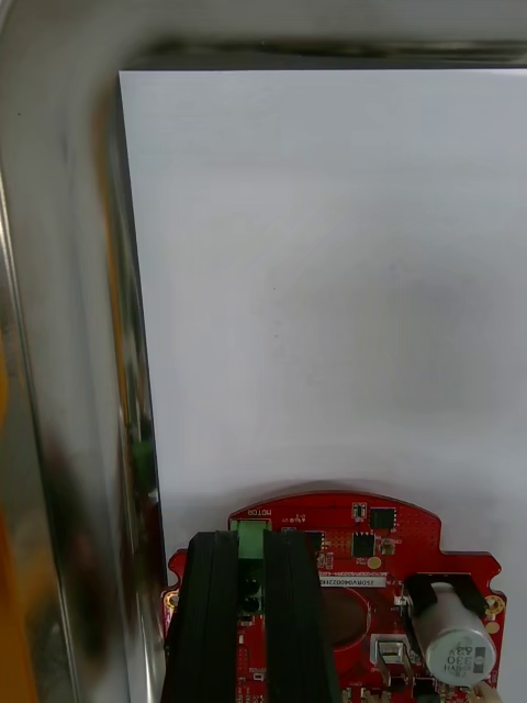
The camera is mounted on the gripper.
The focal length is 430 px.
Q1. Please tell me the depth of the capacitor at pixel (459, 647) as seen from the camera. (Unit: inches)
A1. 4.1

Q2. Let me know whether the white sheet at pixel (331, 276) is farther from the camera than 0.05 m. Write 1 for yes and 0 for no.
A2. 1

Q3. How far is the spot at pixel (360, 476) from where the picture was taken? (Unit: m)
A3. 0.116

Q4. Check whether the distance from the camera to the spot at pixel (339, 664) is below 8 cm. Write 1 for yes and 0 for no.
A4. 0

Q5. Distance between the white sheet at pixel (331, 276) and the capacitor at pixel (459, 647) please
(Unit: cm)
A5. 9.5

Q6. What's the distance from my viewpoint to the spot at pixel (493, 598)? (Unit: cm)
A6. 11.9

